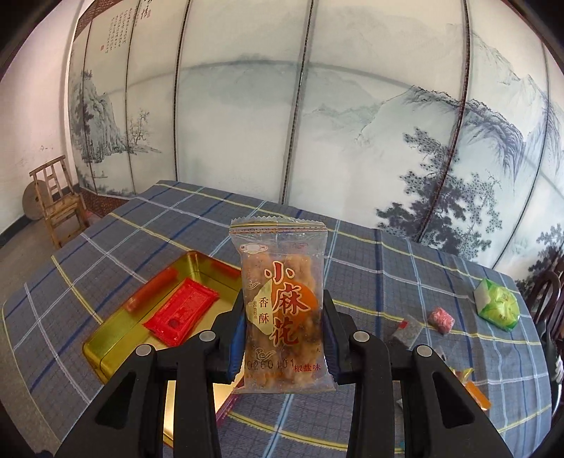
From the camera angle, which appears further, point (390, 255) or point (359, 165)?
point (359, 165)

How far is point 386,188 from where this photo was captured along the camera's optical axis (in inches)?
24.26

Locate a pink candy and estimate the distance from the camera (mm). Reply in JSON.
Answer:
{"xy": [440, 318], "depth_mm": 287}

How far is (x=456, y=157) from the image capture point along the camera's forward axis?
1.548 ft

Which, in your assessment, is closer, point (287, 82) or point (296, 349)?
point (296, 349)

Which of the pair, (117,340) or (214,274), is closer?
(117,340)

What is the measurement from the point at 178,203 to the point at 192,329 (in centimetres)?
39.2

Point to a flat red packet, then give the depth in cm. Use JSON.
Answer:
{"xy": [182, 313], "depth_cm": 26.4}

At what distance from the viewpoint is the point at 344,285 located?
0.370 meters

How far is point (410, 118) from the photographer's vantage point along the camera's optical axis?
477 mm

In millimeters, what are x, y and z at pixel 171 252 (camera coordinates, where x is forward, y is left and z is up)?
(382, 218, -26)

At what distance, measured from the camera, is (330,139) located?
23.61 inches

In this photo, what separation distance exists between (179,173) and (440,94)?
1020 mm

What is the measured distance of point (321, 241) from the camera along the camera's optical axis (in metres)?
0.118

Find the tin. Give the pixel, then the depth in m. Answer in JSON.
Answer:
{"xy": [123, 338], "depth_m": 0.218}

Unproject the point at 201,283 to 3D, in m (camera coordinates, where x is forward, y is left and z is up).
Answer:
(0.335, 0.135, -0.074)

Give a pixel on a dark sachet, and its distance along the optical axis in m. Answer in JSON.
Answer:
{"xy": [406, 331], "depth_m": 0.264}

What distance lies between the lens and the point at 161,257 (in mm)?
365

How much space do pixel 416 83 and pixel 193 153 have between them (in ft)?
2.716

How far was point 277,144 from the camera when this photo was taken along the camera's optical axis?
66.1cm

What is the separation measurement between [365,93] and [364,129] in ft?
0.378

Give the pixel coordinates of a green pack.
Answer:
(497, 305)
